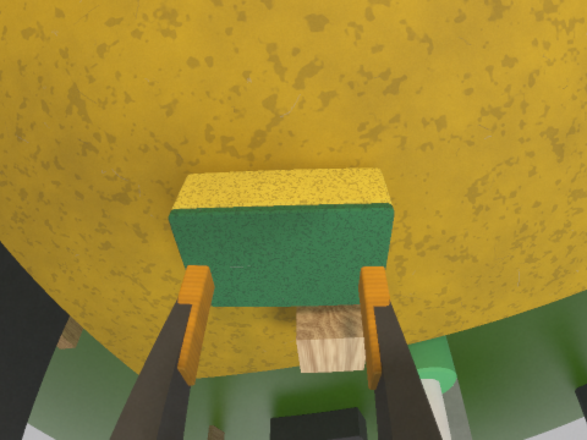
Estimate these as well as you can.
What's the z-distance of the sponge near column 284, row 234 from the camera, in millimetres?
Around 185 mm.
the point at column 374, row 186 vs the block near column 330, row 339, which is further away
The block near column 330, row 339.
Say the depth of the point at column 350, row 400. Answer in millimetres.
Around 1992 mm.
Which is at less depth: the point at column 42, row 38 or the point at column 477, row 344?
The point at column 42, row 38.
Where along the depth axis is the point at column 283, row 176, counting from the camera, in millimetres?
Around 201 mm.
How far away does the point at column 442, row 304 sit from the point where this was shot, in millimetres?
Around 286 mm.
How far into the scene is the point at column 257, row 83, counting from the camera, in millimetres?
Around 177 mm.
